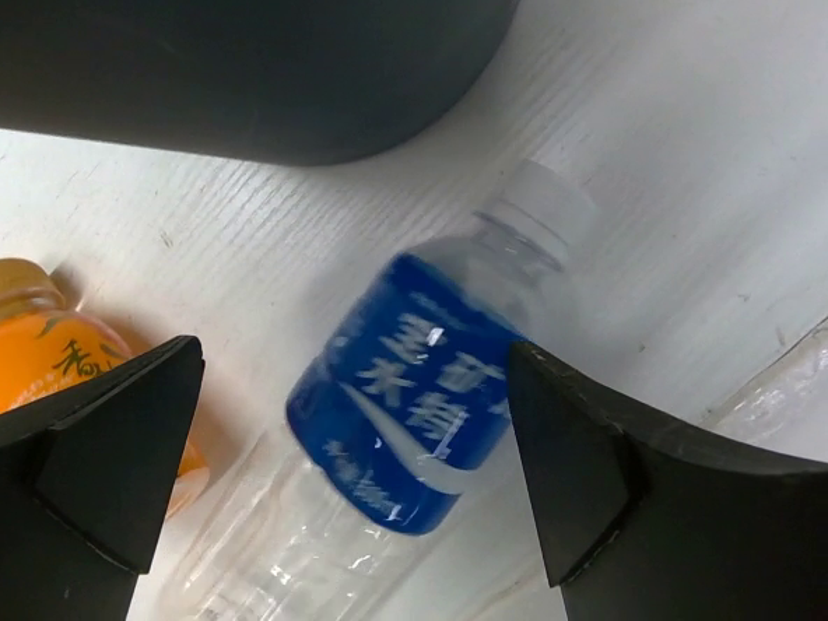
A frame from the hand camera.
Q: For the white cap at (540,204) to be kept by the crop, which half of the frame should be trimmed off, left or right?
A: Left
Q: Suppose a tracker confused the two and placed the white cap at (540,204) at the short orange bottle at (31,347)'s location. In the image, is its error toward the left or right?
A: Left
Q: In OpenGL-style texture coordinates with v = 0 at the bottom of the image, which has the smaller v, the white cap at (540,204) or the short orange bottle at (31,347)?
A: The short orange bottle
